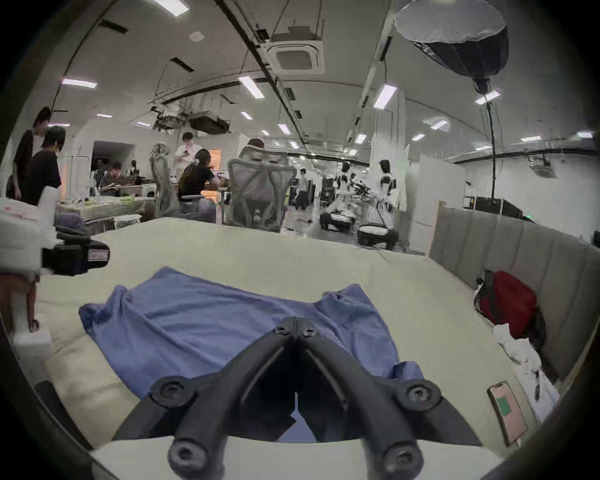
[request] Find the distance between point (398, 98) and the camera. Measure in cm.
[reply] 425 cm.
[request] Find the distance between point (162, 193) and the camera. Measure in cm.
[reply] 133 cm or so.
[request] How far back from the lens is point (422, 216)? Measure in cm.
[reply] That's 258 cm.
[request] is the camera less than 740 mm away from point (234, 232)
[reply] no
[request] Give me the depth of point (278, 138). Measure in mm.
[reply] Point (278, 138) sits about 7286 mm away.
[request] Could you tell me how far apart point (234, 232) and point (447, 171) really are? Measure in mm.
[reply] About 3402 mm.
